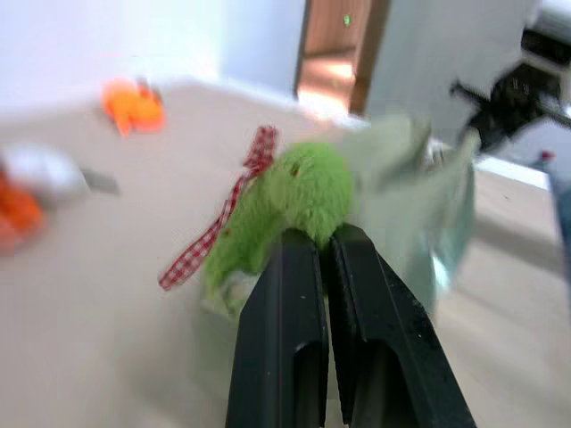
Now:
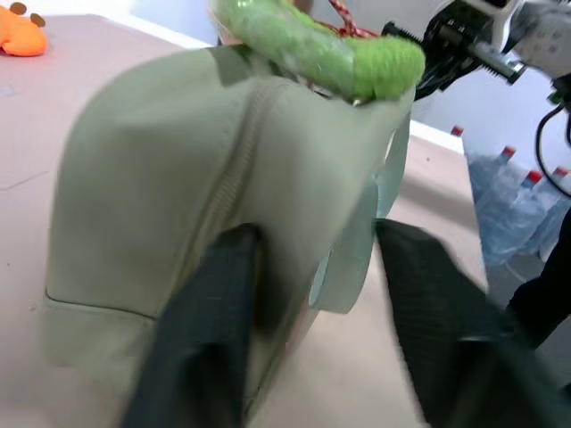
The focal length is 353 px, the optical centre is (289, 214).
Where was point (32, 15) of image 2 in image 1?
[155, 95]
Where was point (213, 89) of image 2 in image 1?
hidden
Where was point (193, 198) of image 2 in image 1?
hidden
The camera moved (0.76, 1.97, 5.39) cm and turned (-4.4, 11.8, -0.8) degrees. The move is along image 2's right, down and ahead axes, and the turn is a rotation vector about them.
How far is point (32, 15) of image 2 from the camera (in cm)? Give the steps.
Match in image 1: (155, 95)
Lens distortion: too large to triangulate
Depth ≈ 47.4 cm
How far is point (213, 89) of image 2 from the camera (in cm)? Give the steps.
Match in image 1: hidden, so can't triangulate
Depth ≈ 10.4 cm
